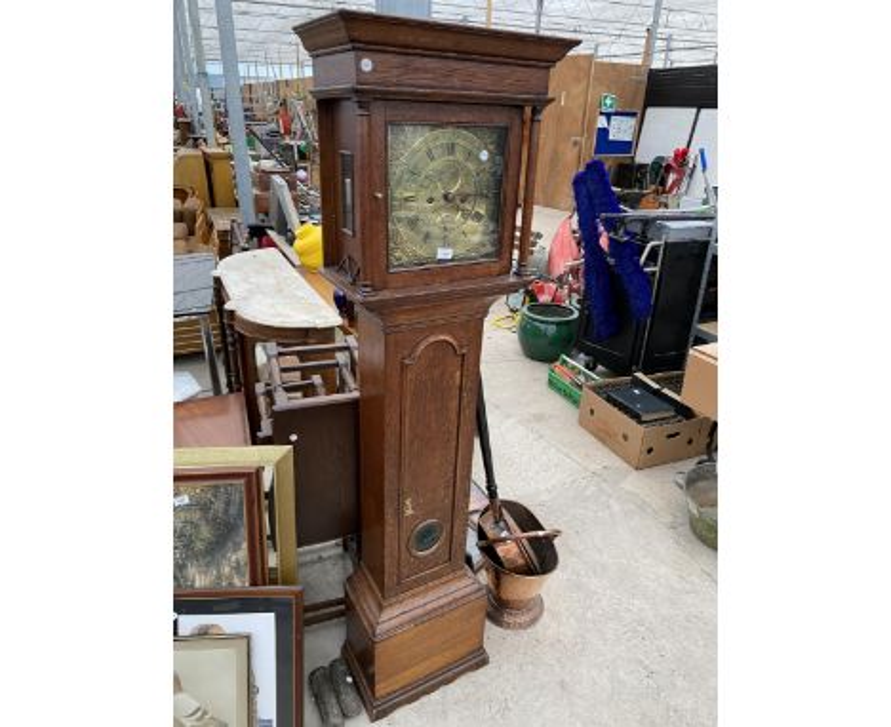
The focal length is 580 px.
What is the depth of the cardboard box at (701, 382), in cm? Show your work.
Opposite edges: (711, 342), (711, 420)
True span ≈ 29.8 cm
Span in the image = 420 - 342 = 78 px
Depth = focal length × true span / span in the image = 580 × 29.8 / 78 = 221.6 cm
